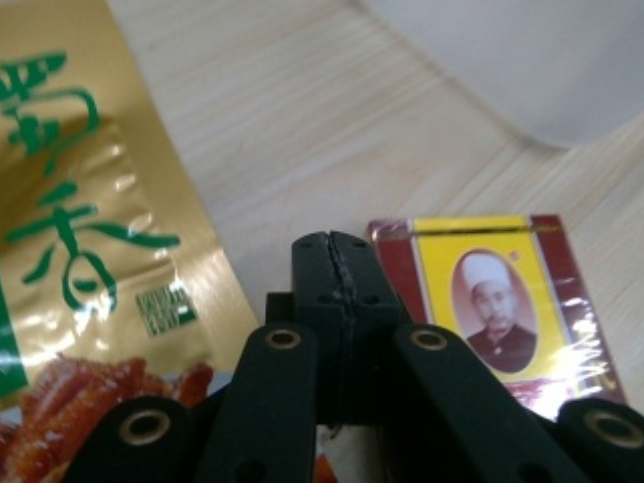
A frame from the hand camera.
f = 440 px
> What's the z-distance of the red-and-yellow packet at (494, 302) from the camera? No need to be exact.
Approx. 147 millimetres.
> How far would I have to move to get from the red-and-yellow packet at (494, 302) to the spot at (431, 238) in a straight line? No need to be exact.
Approx. 29 millimetres.
> please estimate depth for the spot at (27, 69)
No need to be exact.
Approx. 143 millimetres.
> In this picture, how far from the camera is the spot at (630, 226)? No need to be exact.
Approx. 169 millimetres.
> The spot at (630, 226) is how far from the spot at (63, 314)? No need to be exact.
Approx. 193 millimetres.
> The spot at (435, 357) is it farther from camera than the spot at (63, 314)? Return a boolean.
False
> Can you tell if the spot at (3, 331) is more than 200 millimetres away from the camera? Return a boolean.
False
